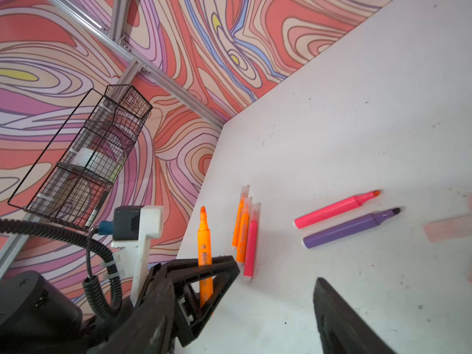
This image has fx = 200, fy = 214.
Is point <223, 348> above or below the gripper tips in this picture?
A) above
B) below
B)
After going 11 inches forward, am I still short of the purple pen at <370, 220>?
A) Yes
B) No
B)
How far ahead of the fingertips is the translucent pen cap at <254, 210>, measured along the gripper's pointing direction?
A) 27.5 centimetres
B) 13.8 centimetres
A)
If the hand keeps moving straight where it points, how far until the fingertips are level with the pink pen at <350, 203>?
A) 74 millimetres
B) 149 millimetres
B)
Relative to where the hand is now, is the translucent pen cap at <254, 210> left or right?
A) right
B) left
A)
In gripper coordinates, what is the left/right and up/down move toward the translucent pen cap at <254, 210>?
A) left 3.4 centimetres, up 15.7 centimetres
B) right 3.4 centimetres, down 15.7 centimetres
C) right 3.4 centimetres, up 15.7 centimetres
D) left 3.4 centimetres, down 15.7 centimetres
B)
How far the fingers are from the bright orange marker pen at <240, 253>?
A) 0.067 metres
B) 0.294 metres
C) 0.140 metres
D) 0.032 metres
B)
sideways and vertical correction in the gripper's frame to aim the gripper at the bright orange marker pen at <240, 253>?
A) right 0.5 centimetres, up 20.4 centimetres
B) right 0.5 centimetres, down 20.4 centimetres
B)
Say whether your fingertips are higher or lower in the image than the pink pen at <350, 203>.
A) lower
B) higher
A)
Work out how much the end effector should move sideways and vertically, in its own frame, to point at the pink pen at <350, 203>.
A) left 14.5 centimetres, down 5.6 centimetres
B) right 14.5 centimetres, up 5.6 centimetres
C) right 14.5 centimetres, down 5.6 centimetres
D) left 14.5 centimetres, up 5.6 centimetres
C)
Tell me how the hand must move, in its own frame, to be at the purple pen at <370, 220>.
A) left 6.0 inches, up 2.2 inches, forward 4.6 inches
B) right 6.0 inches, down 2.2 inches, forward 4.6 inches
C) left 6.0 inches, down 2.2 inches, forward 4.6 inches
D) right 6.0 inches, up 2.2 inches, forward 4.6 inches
B)
